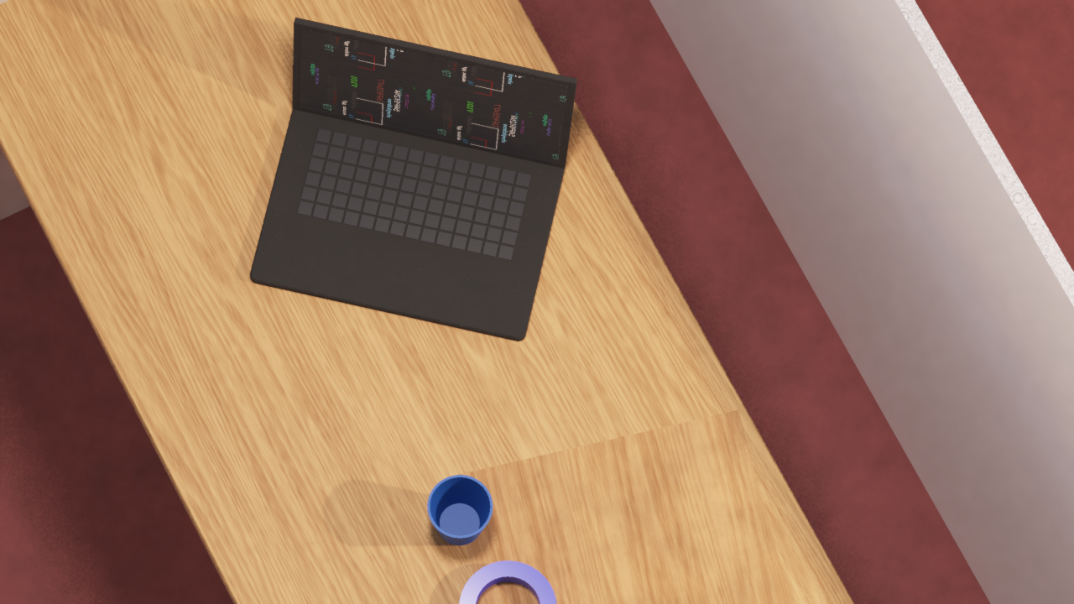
depth reading for the laptop at pixel (x=415, y=180): 5.2 m
the point at (x=476, y=105) or the point at (x=690, y=65) in front: The point at (x=476, y=105)
the cup at pixel (x=460, y=508) depth: 5.1 m
the point at (x=966, y=599) distance to camera: 5.8 m
the point at (x=89, y=170) range from camera: 5.2 m
depth to the point at (x=513, y=212): 5.2 m
